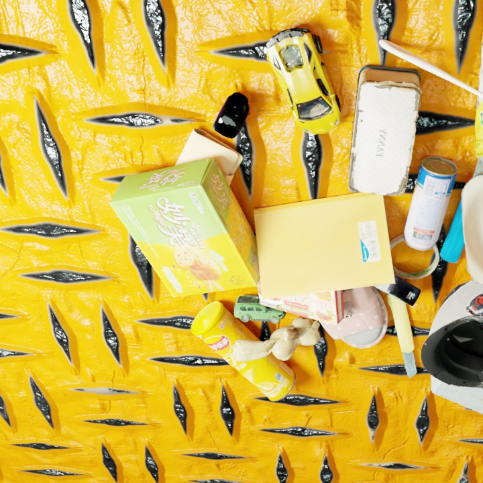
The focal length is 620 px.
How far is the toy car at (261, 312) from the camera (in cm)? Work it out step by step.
Edge pixels: (234, 309), (285, 312)
True span ≈ 8.9 cm
Span in pixels = √((285 − 234)² + (312 − 309)²) = 51 px
Depth = focal length × true span ÷ span in pixels = 620 × 8.9 ÷ 51 = 108.2 cm
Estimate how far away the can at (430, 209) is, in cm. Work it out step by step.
Edge pixels: (443, 157), (416, 250)
True span ≈ 14.1 cm
Span in pixels = √((443 − 416)² + (250 − 157)²) = 97 px
Depth = focal length × true span ÷ span in pixels = 620 × 14.1 ÷ 97 = 90.1 cm
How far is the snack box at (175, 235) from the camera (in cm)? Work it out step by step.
Edge pixels: (157, 169), (219, 290)
True span ≈ 20.9 cm
Span in pixels = √((219 − 157)² + (290 − 169)²) = 136 px
Depth = focal length × true span ÷ span in pixels = 620 × 20.9 ÷ 136 = 95.3 cm
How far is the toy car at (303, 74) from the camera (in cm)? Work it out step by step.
Edge pixels: (287, 29), (319, 134)
True span ≈ 14.6 cm
Span in pixels = √((319 − 287)² + (134 − 29)²) = 110 px
Depth = focal length × true span ÷ span in pixels = 620 × 14.6 ÷ 110 = 82.3 cm
